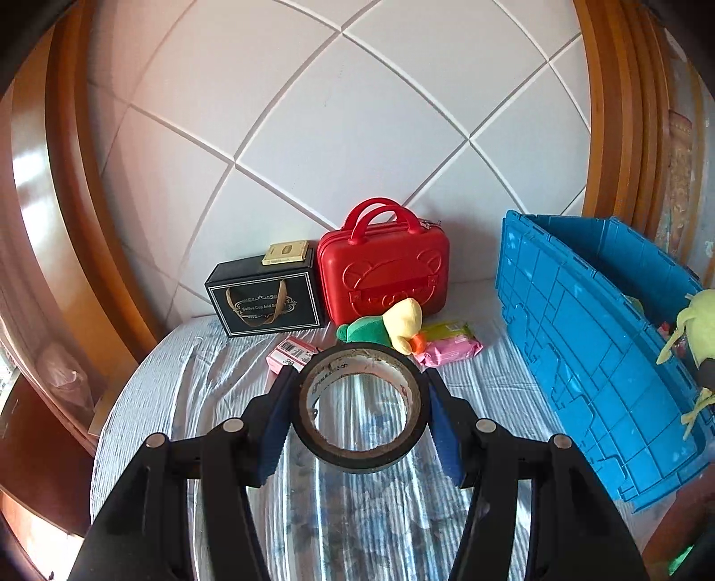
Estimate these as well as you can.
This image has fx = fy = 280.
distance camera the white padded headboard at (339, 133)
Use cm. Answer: approximately 55.2cm
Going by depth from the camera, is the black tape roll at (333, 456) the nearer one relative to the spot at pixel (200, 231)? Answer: yes
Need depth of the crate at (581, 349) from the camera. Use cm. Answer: approximately 29.6cm
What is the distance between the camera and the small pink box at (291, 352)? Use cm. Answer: approximately 56.4cm
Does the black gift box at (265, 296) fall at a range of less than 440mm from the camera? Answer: no
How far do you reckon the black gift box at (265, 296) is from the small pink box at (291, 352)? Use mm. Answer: approximately 157mm
